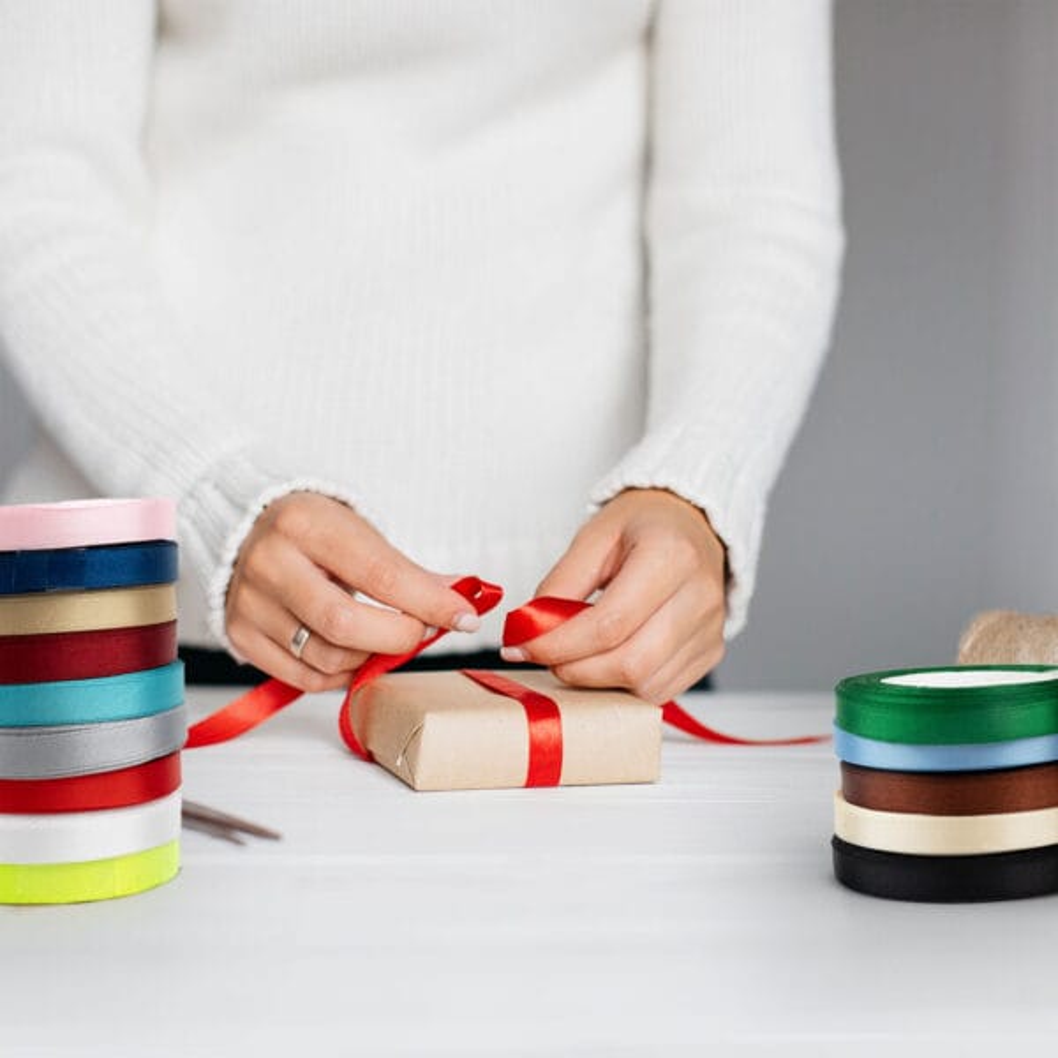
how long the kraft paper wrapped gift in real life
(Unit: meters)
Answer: About 0.144 m.
